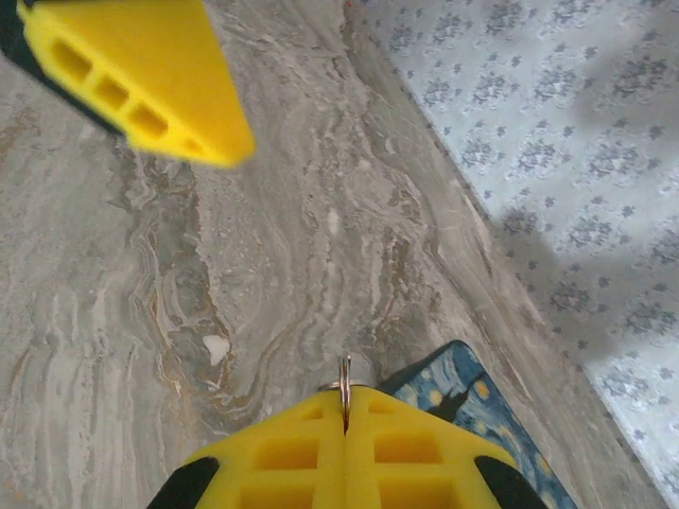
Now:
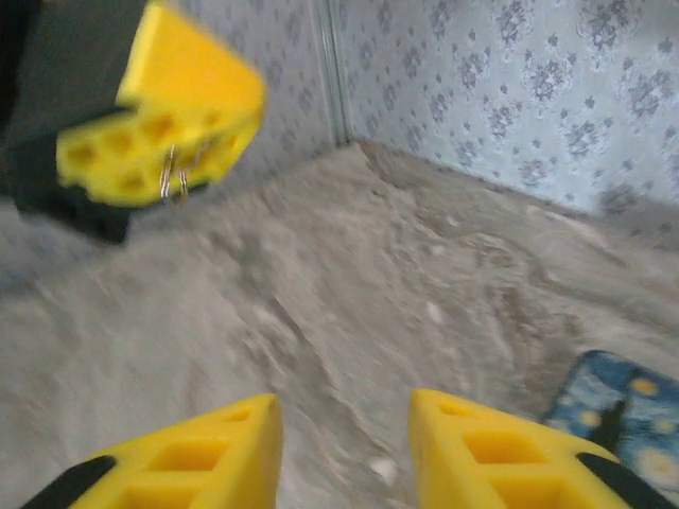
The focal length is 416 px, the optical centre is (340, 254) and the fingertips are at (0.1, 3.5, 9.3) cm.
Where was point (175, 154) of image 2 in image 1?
out of view
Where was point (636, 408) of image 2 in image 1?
[469, 404]
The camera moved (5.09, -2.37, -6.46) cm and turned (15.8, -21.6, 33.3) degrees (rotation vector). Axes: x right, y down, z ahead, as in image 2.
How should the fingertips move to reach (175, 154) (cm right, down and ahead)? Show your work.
In image 1: out of view, so can't triangulate
Depth ≈ 12.9 cm
Right of the camera = (x - centre x) · depth / focal length = (175 - 340) · 12.9 / 416 = -5.1 cm
Down from the camera = (y - centre y) · depth / focal length = (154 - 254) · 12.9 / 416 = -3.1 cm
Offset = (right, down, depth) - fingertips = (-5.1, -3.1, 12.9) - (0.1, 3.5, 9.3) = (-5.2, -6.6, 3.6) cm
Would closing now pinch that exact spot? no
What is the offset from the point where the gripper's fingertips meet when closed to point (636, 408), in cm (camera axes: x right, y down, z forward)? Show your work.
In image 1: (469, 404)
Lens distortion: small
Corrected for the turn = (469, 404) rotated by (-15.8, 21.6, -33.3) degrees = (845, 410)
Shift in x = 845 - 636 = 209 px
Pixels from centre = 845 - 340 = 505 px
Depth = (focal length · move right - pixels from centre · move ahead) / shift = (416 · 5.09 - 505 · (-6.46)) / 209 = (2117.44 - (-3262.3)) / 209 = 5379.74 / 209 = 25.7 cm
Right of the camera ≈ 18.5 cm
Down from the camera ≈ 9.7 cm
Offset = (right, down, depth) - fingertips = (18.5, 9.7, 25.7) - (0.1, 3.5, 9.3) = (18.4, 6.2, 16.4) cm
Would closing now pinch that exact spot? no
